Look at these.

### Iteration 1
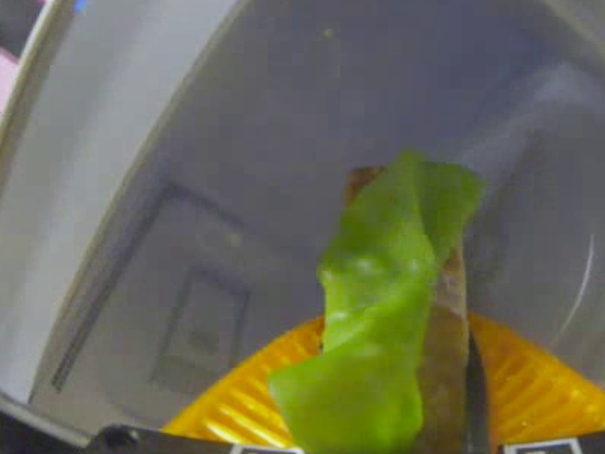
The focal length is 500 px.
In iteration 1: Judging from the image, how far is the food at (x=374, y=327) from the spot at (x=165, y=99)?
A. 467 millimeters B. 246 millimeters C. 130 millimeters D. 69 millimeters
D. 69 millimeters

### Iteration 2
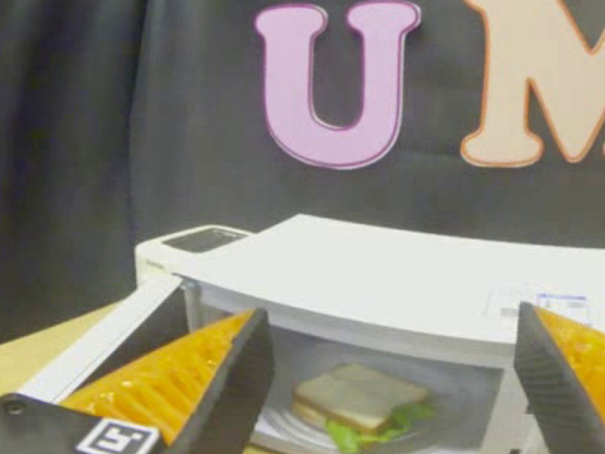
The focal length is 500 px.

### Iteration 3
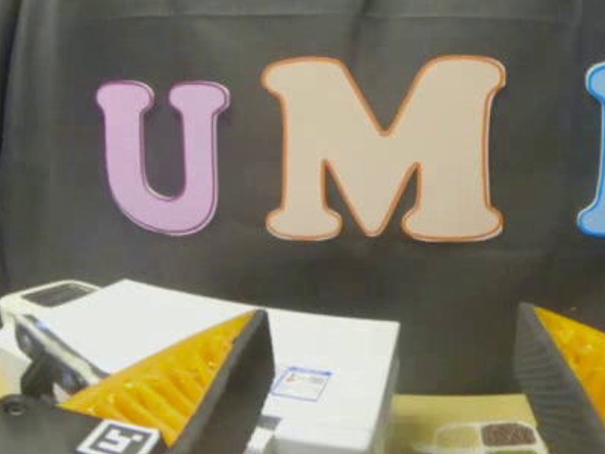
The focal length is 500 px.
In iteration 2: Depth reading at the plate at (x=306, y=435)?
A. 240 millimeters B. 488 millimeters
B. 488 millimeters

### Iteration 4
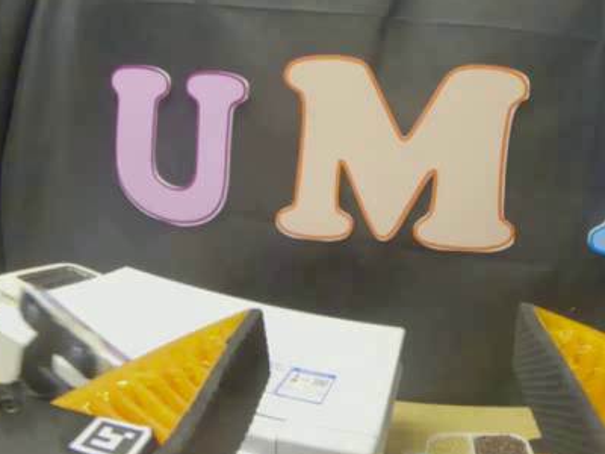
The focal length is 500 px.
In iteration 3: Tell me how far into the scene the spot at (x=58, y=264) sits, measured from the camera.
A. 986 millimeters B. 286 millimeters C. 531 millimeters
A. 986 millimeters

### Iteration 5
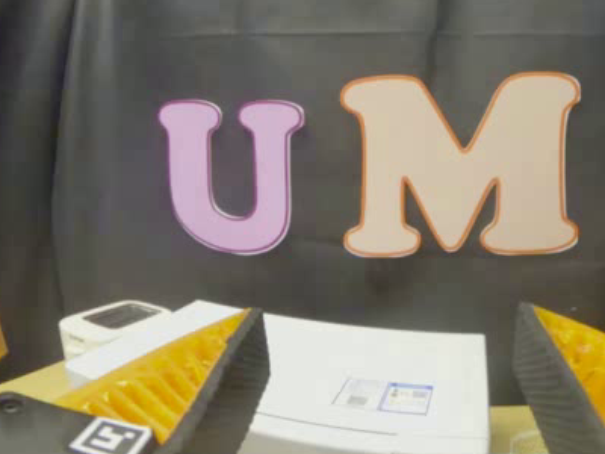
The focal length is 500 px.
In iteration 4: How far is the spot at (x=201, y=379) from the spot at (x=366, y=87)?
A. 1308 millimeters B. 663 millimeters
B. 663 millimeters
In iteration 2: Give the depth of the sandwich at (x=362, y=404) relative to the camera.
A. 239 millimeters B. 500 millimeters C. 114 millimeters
B. 500 millimeters
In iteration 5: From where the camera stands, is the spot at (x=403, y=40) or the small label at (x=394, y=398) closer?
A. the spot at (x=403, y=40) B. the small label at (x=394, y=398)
B. the small label at (x=394, y=398)
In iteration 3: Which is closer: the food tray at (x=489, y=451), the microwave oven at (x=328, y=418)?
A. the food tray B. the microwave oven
B. the microwave oven
